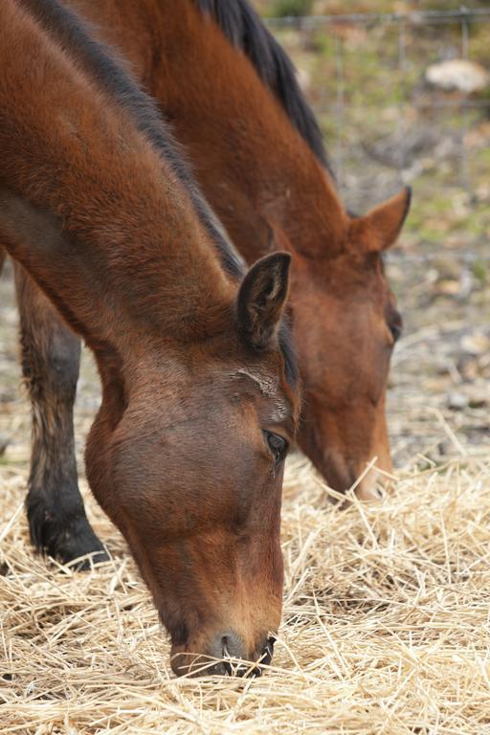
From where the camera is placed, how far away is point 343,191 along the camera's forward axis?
747 inches

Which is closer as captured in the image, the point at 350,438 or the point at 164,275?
the point at 164,275

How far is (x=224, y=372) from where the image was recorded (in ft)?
20.0

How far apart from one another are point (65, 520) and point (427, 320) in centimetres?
684

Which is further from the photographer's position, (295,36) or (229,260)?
(295,36)

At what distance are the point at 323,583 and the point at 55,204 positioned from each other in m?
2.30

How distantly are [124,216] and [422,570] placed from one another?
2.50m

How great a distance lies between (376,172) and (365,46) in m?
3.92

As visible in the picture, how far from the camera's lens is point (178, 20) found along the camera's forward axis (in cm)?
952

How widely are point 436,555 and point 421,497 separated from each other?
0.88 m

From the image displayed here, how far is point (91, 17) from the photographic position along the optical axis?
361 inches

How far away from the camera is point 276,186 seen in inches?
386

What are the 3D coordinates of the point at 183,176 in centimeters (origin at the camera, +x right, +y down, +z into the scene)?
(-17, -53, 636)

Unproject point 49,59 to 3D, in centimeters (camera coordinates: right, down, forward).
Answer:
(-53, -83, 617)

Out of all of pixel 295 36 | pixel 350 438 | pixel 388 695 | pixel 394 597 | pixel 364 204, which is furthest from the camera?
pixel 295 36

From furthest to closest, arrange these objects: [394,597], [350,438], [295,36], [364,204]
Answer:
[295,36], [364,204], [350,438], [394,597]

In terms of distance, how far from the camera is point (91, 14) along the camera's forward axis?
918cm

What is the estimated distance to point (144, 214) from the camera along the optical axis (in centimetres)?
618

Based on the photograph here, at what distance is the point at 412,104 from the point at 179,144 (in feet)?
48.1

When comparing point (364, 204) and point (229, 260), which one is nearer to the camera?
point (229, 260)

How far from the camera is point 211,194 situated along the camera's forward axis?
987 cm

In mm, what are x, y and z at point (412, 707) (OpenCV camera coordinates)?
(419, 853, 5738)

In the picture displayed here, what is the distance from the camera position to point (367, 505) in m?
9.07
